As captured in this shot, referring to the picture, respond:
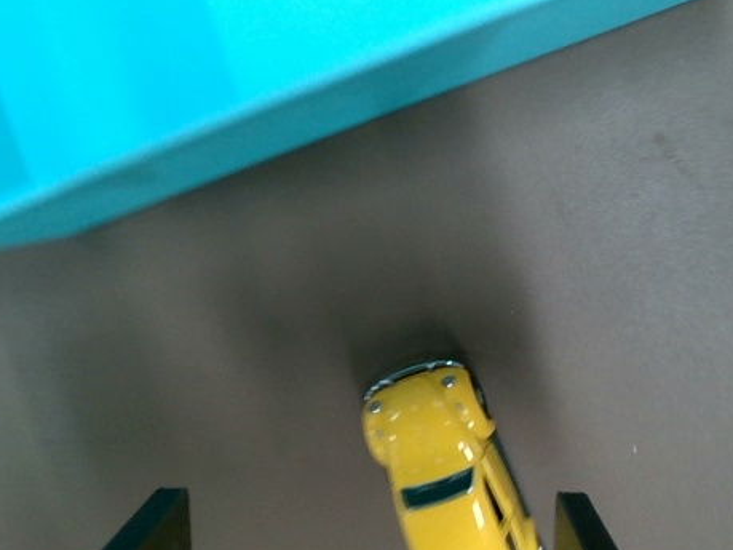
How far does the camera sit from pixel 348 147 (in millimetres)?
249

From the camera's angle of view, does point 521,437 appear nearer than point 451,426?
No

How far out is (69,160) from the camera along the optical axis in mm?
280

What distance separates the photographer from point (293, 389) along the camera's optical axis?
0.268 metres

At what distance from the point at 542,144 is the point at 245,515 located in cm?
20.5

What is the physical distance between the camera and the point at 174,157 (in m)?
0.175

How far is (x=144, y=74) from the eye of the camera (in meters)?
0.266

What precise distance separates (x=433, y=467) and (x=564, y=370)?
6.5cm

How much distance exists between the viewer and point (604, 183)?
226 mm

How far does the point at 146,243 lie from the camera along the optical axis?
277 mm

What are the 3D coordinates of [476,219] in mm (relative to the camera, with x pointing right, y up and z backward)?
(43, 22, -240)

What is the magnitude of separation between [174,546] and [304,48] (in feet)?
0.606

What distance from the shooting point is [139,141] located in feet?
0.888

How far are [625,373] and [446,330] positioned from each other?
0.071 meters

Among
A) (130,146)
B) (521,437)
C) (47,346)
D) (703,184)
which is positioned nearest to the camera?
(703,184)

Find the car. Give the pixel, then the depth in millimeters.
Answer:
[455, 498], 214 millimeters

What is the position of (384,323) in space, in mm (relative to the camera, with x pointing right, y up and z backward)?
(8, -20, -254)

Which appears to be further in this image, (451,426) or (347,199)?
(347,199)
